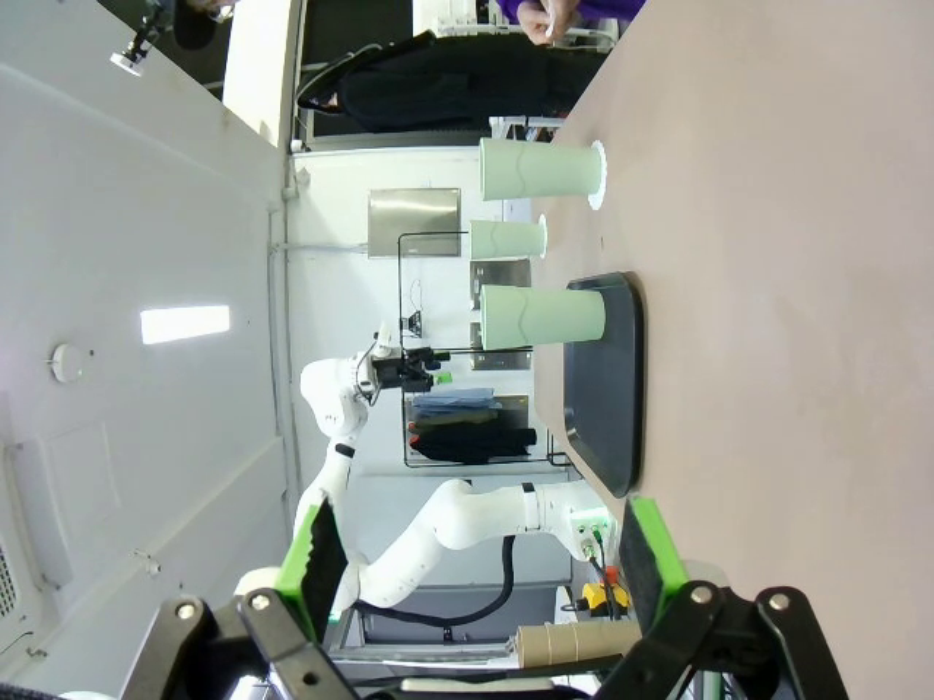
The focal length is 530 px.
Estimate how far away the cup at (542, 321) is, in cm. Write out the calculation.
True size ≈ 6.9 cm
Opposite edges: (542, 289), (542, 343)
Apparent size = 343 − 289 = 54 px
Depth = focal length × true size / apparent size = 530 × 6.9 / 54 = 67.7 cm
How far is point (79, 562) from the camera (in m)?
1.638
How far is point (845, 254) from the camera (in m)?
0.226
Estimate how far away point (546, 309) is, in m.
0.662
